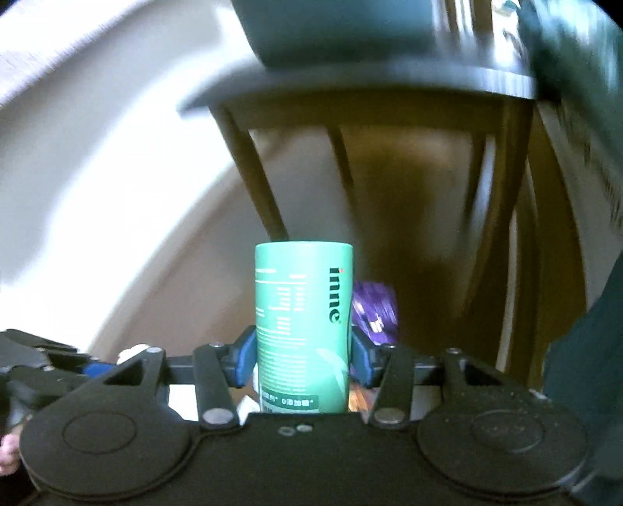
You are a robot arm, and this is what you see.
Give me the direct distance from the chair seat at [351, 78] to the green cardboard canister at [304, 327]. -> About 210 mm.
How far off is the chair seat at [351, 78] from whoever took this picture? -> About 207 mm.
Camera-to-green cardboard canister at [304, 327] range? -> About 106 mm.
Find the difference in distance from the camera, the spot at pixel [299, 165] versus the spot at pixel [163, 282]. -> About 143 mm.
Need depth of the spot at pixel [326, 284] from the camera. -> About 108 mm.
